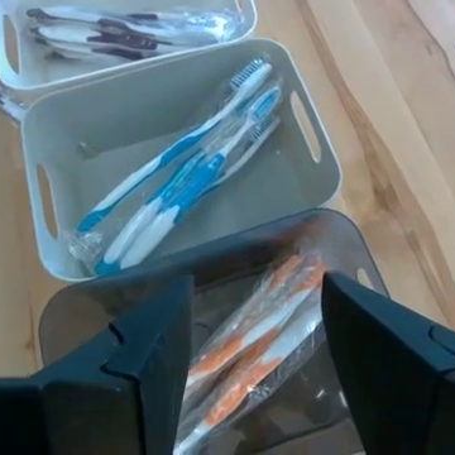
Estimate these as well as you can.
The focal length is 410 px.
Suppose the photo fades out column by column, beginning on the left. Is the grey tray at x=66, y=315 gone before the middle of the picture?
Answer:
Yes.
If the photo were rotated a quarter turn clockwise, would the white tray at x=312, y=139 end up nearer the top or bottom?
Answer:
Bottom.
